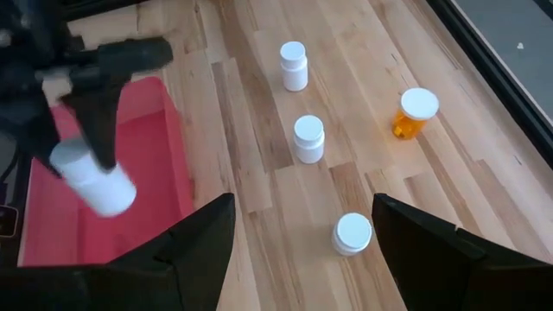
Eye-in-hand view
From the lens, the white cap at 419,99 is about 34.9 cm away.
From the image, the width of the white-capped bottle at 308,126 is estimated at 3.8 cm.
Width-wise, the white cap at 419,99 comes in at 4.4 cm.
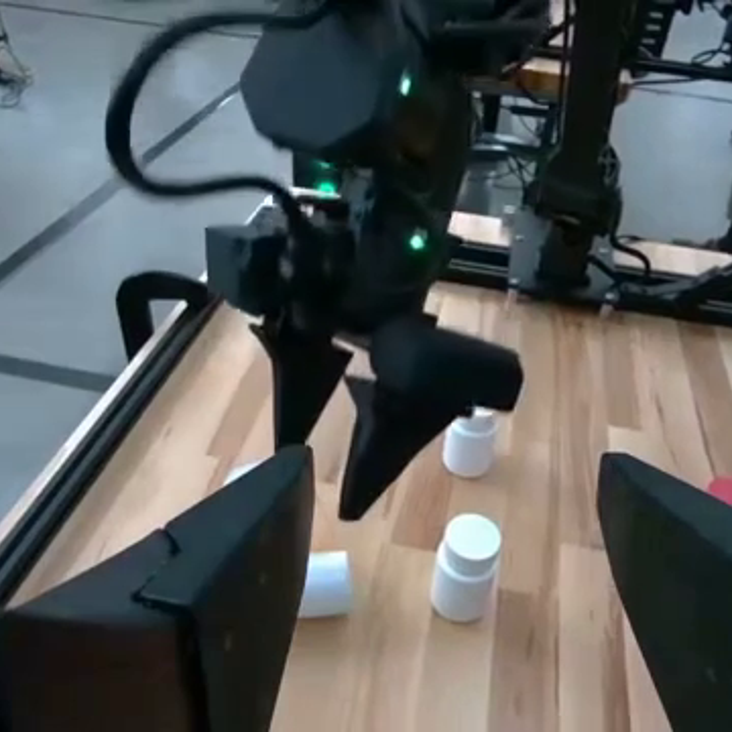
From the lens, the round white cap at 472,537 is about 41.5 cm away.
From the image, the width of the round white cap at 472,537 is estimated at 3.6 cm.
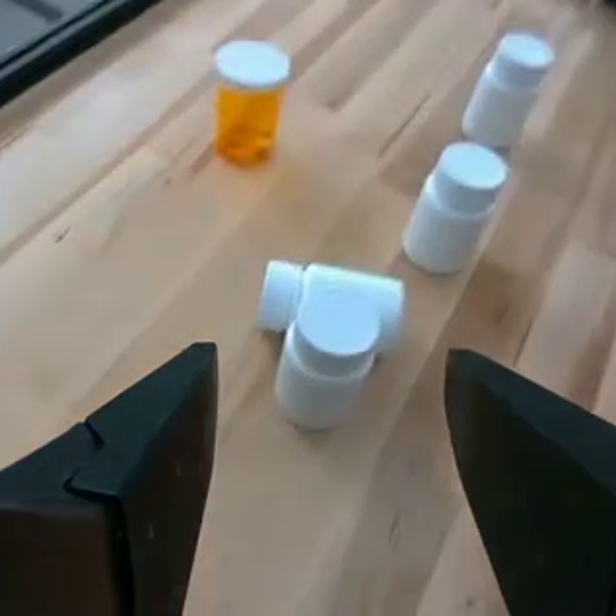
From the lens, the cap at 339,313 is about 26.3 cm away.
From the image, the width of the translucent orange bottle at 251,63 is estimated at 3.8 cm.
